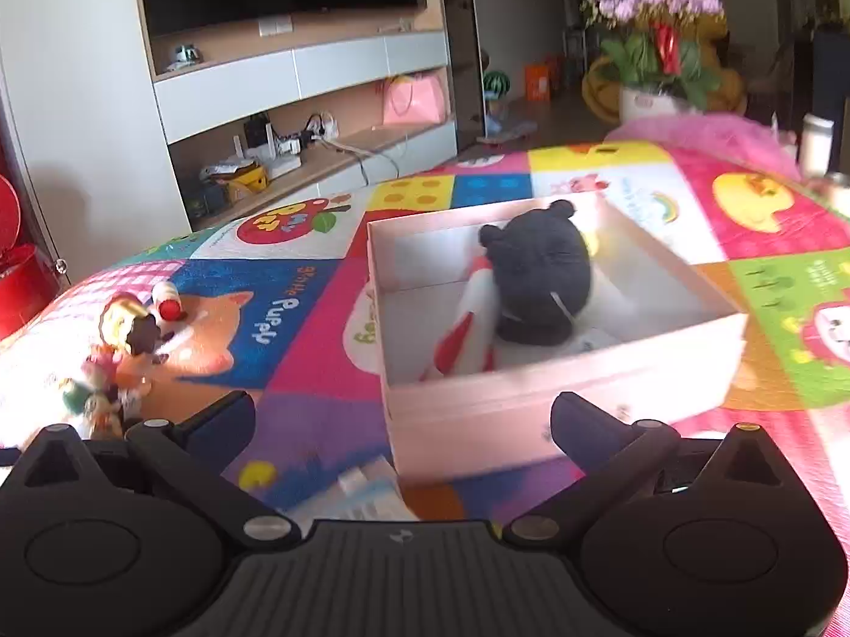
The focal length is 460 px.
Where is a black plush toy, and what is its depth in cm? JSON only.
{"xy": [538, 273], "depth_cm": 28.9}
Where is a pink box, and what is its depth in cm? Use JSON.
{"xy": [496, 430], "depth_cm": 20.2}
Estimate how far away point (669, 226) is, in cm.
42.7
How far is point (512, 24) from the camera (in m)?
3.56
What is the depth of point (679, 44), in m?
0.91
